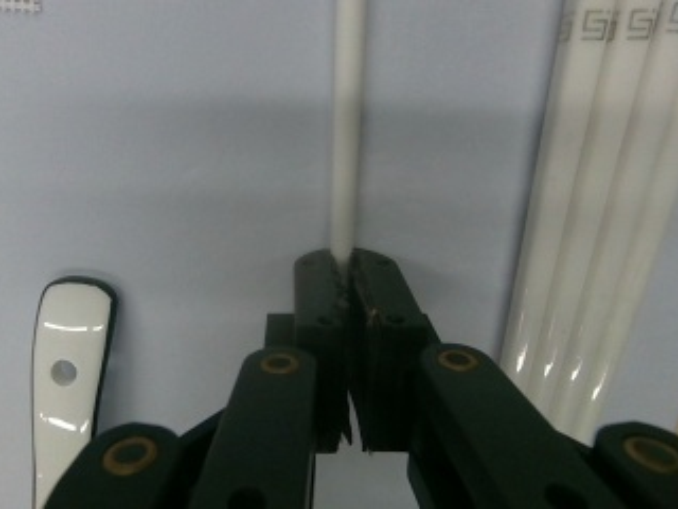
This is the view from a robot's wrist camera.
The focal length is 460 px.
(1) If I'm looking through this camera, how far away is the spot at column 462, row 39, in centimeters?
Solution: 9.2 cm
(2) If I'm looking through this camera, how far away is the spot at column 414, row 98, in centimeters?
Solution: 9.5 cm
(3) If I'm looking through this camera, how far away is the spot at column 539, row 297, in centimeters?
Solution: 10.6 cm
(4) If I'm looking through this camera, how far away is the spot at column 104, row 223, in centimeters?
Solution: 10.0 cm
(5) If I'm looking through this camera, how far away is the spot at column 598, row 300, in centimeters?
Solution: 10.6 cm
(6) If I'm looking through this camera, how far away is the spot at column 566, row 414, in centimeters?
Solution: 11.8 cm
